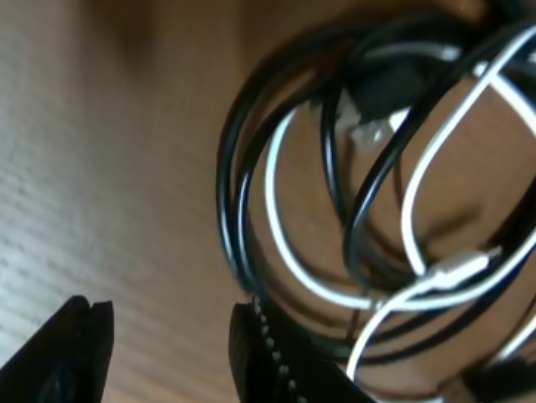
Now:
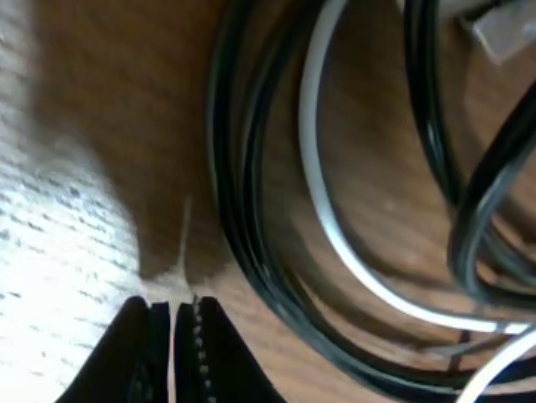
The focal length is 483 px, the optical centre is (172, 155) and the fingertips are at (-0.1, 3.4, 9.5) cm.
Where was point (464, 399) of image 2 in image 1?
[354, 351]
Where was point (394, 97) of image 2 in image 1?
[314, 167]
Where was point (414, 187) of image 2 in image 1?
[324, 216]
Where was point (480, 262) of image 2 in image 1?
[362, 264]
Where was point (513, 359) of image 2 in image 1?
[374, 327]
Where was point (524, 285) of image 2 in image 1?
[386, 278]
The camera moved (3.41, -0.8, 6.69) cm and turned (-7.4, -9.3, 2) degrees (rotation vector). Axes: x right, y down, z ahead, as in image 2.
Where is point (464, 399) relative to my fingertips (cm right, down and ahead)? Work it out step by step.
In image 1: (354, 351)
Lens distortion: small
With the camera's turn undone = (354, 351) rotated by (7.4, 9.3, -2) degrees = (446, 286)
Parallax in y = 286 - 399 = -113 px
Pixels from centre = 286 - 155 = 131 px
Depth = (focal length × move down - pixels from centre × move ahead) / parallax = (483 × (-0.8) - 131 × 6.69) / (-113) = (-386.4 - 876.39) / (-113) = -1262.79 / (-113) = 11.2 cm
Right of the camera = (x - centre x) × depth / focal length = (464 - 172) × 11.2 / 483 = 6.8 cm
Down from the camera = (y - centre y) × depth / focal length = (399 - 155) × 11.2 / 483 = 5.7 cm
From the fingertips = (right, down, depth) - fingertips = (6.8, 5.7, 11.2) - (-0.1, 3.4, 9.5) = (6.9, 2.3, 1.7) cm
Between the fingers? no
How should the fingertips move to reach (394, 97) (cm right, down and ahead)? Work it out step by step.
In image 1: (314, 167)
Lens distortion: small
With the camera's turn undone = (314, 167) rotated by (7.4, 9.3, -2) degrees = (405, 96)
Parallax in x = 405 - 394 = 11 px
Pixels from centre = 405 - 172 = 233 px
Depth = (focal length × move right - pixels from centre × move ahead) / parallax = (483 × 3.41 - 233 × 6.69) / 11 = (1647.03 - 1558.77) / 11 = 88.26 / 11 = 8.0 cm
Right of the camera = (x - centre x) × depth / focal length = (394 - 172) × 8.0 / 483 = 3.7 cm
Down from the camera = (y - centre y) × depth / focal length = (97 - 155) × 8.0 / 483 = -1.0 cm
From the fingertips = (right, down, depth) - fingertips = (3.7, -1.0, 8.0) - (-0.1, 3.4, 9.5) = (3.8, -4.4, -1.5) cm
Between the fingers? no
